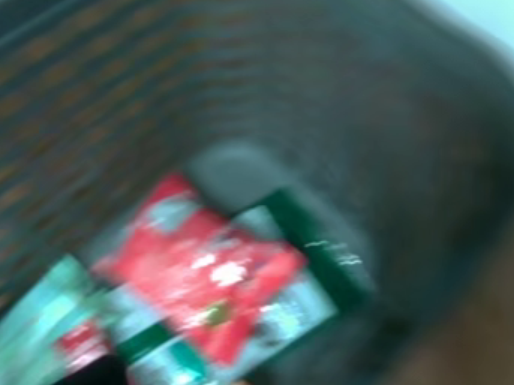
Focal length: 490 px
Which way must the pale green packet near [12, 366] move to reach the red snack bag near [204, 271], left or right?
right
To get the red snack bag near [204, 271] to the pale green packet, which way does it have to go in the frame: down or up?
down
